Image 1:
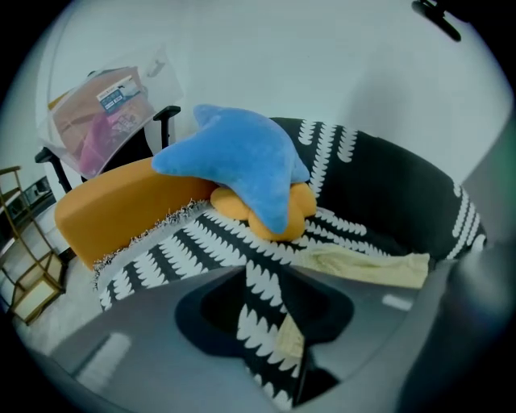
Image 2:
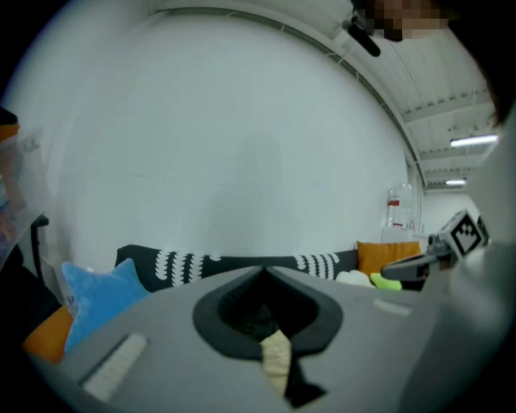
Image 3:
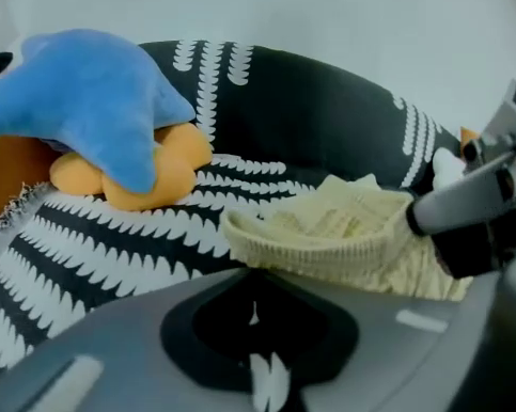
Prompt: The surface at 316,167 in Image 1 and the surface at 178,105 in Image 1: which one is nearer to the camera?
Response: The surface at 316,167 in Image 1

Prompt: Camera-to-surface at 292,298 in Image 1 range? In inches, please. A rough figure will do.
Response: 3 in

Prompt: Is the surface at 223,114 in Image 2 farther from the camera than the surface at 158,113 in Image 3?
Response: Yes

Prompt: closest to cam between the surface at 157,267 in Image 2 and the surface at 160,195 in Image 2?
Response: The surface at 157,267 in Image 2

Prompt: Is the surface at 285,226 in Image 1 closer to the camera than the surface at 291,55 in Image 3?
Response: Yes

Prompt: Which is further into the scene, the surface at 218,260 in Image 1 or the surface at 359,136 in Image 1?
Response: The surface at 359,136 in Image 1

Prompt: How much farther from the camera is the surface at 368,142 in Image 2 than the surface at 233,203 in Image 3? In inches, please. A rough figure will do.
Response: 24 in

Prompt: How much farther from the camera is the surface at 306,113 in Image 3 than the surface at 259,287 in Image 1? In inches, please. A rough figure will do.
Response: 6 in

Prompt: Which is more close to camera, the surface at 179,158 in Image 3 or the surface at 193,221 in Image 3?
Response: The surface at 193,221 in Image 3

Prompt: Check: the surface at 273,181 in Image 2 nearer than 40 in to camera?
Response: Yes

